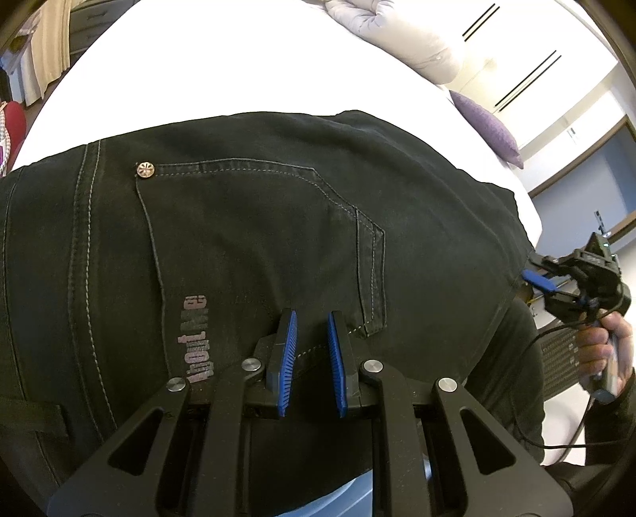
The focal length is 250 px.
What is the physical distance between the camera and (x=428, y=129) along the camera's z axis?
0.45 meters

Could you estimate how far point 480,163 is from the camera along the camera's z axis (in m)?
0.53

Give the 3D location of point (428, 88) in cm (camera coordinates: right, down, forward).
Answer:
(47.9, -68.1, 73.0)

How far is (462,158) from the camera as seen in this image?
46.5cm

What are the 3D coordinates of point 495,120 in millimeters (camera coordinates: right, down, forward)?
(748, -554, 659)

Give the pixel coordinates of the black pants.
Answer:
(247, 222)

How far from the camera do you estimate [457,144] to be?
50.2cm

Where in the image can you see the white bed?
(198, 71)

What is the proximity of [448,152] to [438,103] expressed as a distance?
412mm

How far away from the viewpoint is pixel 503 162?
0.77 metres

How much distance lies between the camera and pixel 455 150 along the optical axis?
469 millimetres

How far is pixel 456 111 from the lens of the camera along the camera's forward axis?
29.08 inches

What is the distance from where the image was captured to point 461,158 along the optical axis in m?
0.46
